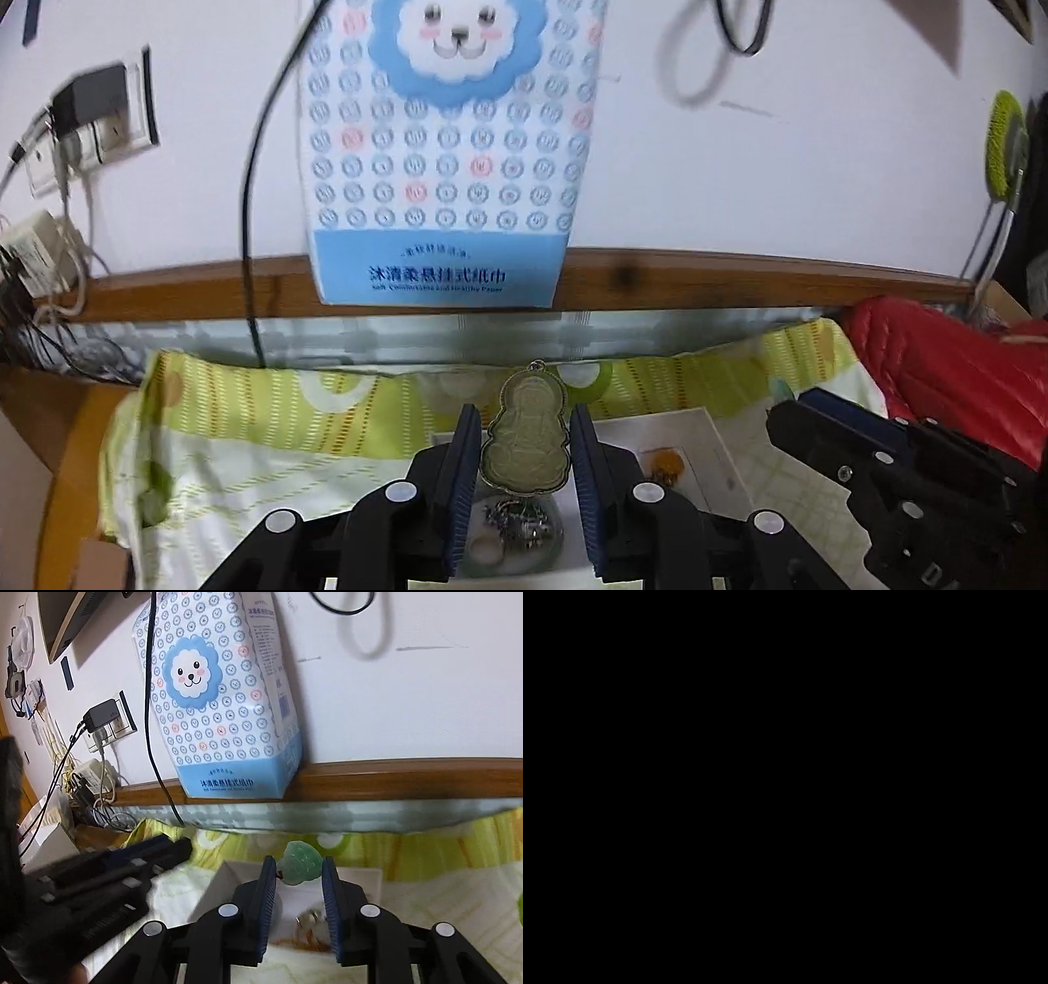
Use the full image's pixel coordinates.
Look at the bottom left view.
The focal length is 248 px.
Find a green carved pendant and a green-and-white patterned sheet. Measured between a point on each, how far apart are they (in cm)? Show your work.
Green carved pendant: at (303, 867), depth ≈ 13.4 cm
Green-and-white patterned sheet: at (481, 902), depth ≈ 19.0 cm
Difference in the image plane ≈ 20.1 cm
Depth difference = 19.0 - 13.4 = 5.6 cm
Straight-line distance = √(difference in the image plane² + depth difference²) = √(20.1² + 5.6²) = 20.9 cm
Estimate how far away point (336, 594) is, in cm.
19.3
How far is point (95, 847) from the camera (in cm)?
51.9
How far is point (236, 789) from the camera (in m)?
0.285
